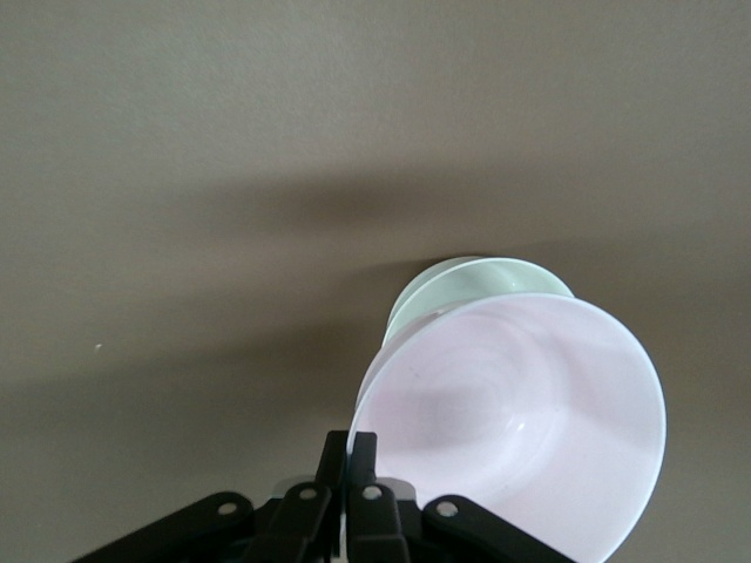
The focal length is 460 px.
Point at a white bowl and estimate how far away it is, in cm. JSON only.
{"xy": [471, 285], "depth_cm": 27.0}
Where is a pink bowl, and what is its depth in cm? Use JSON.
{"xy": [516, 422], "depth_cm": 21.2}
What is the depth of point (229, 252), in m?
0.252
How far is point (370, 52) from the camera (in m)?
0.227
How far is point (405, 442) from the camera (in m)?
0.209
